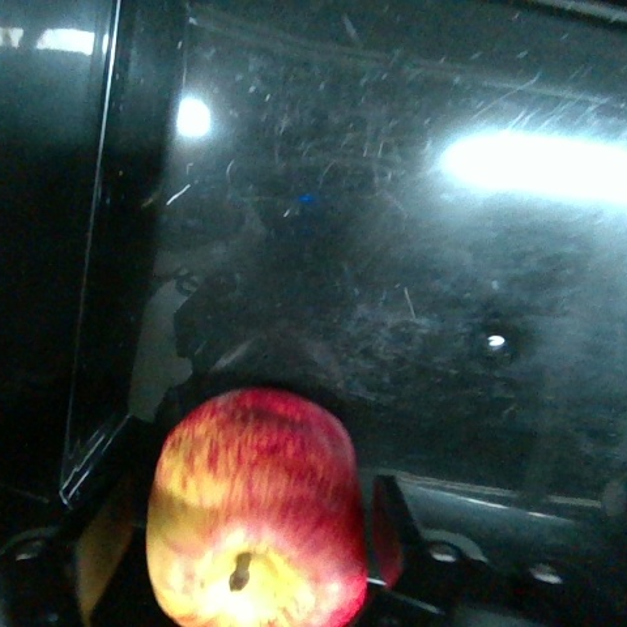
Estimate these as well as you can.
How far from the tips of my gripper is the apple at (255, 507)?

About 3.9 cm.

